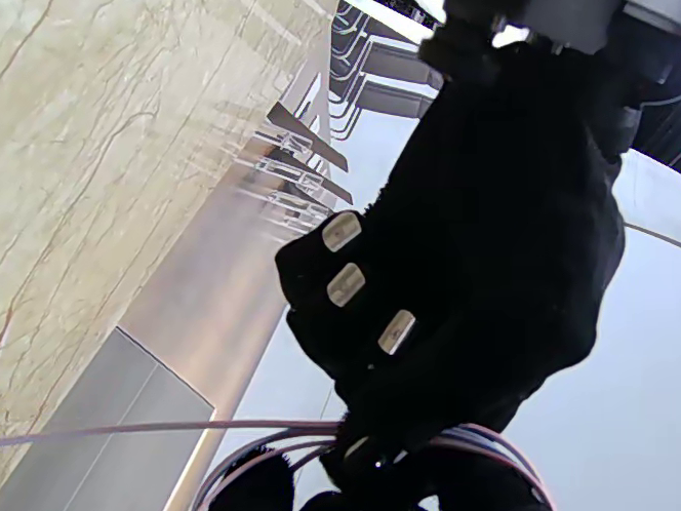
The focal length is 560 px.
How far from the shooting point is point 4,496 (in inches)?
18.66

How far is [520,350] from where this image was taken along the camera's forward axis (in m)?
0.128

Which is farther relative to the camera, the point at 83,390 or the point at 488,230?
the point at 83,390

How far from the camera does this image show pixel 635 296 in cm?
96.4

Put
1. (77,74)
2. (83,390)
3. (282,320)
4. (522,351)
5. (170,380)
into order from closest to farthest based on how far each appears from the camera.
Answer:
(522,351)
(77,74)
(83,390)
(170,380)
(282,320)

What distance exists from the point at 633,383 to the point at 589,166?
2.704 ft

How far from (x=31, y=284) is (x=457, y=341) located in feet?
1.034

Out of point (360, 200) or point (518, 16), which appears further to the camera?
point (360, 200)

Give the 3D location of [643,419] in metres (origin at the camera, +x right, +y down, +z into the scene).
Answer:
(0.458, 0.246, 0.778)

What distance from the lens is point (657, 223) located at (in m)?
1.137

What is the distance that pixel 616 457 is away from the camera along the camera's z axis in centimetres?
72.2

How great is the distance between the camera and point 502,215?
0.469 feet

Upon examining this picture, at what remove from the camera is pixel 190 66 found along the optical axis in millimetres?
467

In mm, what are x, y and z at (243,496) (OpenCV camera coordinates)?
(-20, 51, 119)

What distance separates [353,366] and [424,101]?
3.507 feet

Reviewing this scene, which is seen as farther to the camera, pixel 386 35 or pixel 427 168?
pixel 386 35

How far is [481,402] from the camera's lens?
133mm

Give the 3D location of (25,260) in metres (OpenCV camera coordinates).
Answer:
(-0.180, 0.004, 0.349)

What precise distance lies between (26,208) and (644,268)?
3.398ft

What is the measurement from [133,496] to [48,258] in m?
0.251

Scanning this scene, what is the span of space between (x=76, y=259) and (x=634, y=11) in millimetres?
385

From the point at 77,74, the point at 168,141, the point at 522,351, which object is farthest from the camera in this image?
the point at 168,141

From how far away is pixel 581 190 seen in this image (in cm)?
13.7
